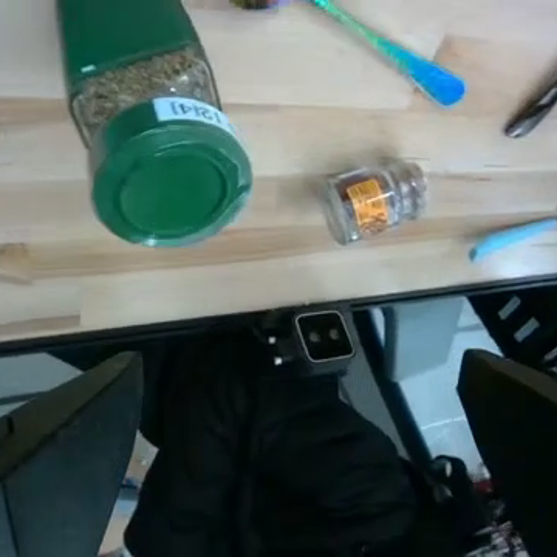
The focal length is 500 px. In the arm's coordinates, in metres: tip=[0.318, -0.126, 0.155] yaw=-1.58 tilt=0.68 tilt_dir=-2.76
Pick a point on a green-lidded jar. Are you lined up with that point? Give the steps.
Green-lidded jar: at (169, 161)
Going straight down, the gripper lands at: (232, 186)
Gap right in the image ≈ -0.016 m
Gap up in the image ≈ 0.013 m
Image right, in the arm's axes = (cos(yaw), sin(yaw)) = (cos(-1.58), sin(-1.58)) = (-0.009, -1.000)
Image up, in the arm's axes = (-sin(yaw), cos(yaw)) = (1.000, -0.009)
Move = gap right × image right + gap up × image up = -0.016 × (-0.009, -1.000) + 0.013 × (1.000, -0.009) = (0.013, 0.016) m
Goal = tip + move = (0.318, -0.126) + (0.013, 0.016) = (0.331, -0.110) m
Length of the move = √(0.013² + 0.016²) = 0.021 m
Lined up (within 0.02 m)? 0.021 ≥ 0.02, so no
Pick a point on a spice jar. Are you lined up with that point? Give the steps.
Spice jar: at (375, 194)
Going straight down, the gripper lands at: (232, 186)
Gap right in the image ≈ 0.099 m
Gap up in the image ≈ -0.107 m
Image right, in the arm's axes = (cos(yaw), sin(yaw)) = (cos(-1.58), sin(-1.58)) = (-0.009, -1.000)
Image up, in the arm's axes = (-sin(yaw), cos(yaw)) = (1.000, -0.009)
Move = gap right × image right + gap up × image up = 0.099 × (-0.009, -1.000) + (-0.107) × (1.000, -0.009) = (-0.108, -0.098) m
Goal = tip + move = (0.318, -0.126) + (-0.108, -0.098) = (0.210, -0.224) m
Length of the move = √((-0.108)² + (-0.098)²) = 0.146 m
Lined up (within 0.02 m)? 0.146 ≥ 0.02, so no
